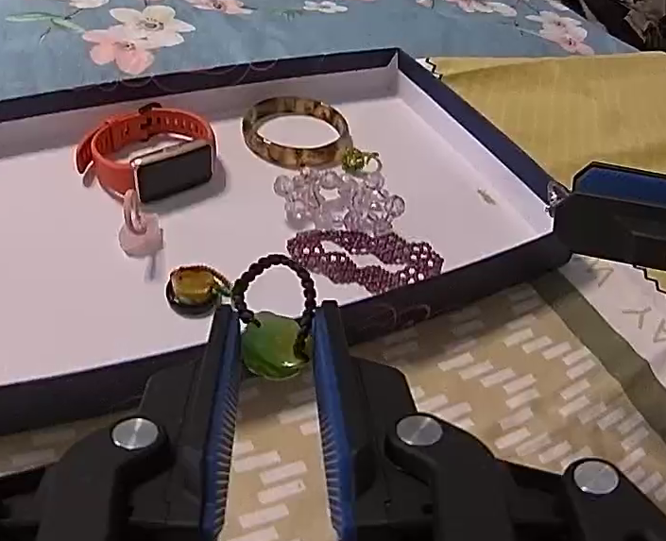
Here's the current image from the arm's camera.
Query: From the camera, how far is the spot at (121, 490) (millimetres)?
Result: 73 millimetres
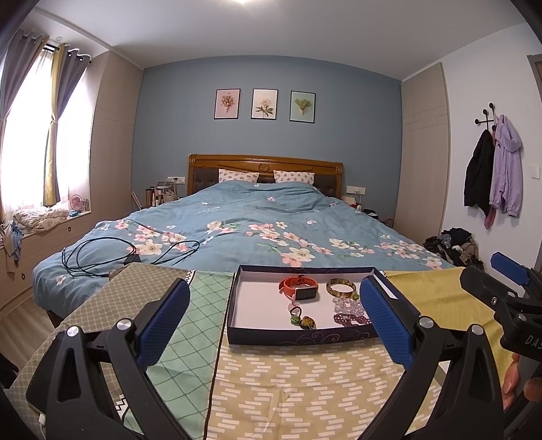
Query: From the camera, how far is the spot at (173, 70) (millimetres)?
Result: 2119 millimetres
